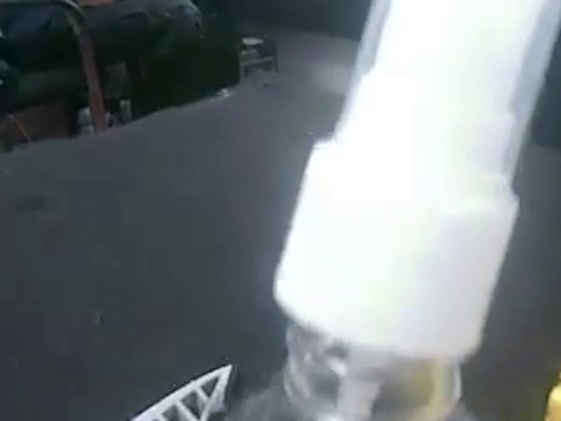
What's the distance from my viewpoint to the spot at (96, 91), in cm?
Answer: 144.2 cm
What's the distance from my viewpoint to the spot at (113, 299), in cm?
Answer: 29.5 cm
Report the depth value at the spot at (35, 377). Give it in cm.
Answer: 25.3 cm
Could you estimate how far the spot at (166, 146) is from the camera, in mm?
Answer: 433 mm
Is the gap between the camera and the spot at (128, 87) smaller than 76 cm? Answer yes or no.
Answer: No
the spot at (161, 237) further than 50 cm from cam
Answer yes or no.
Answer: No
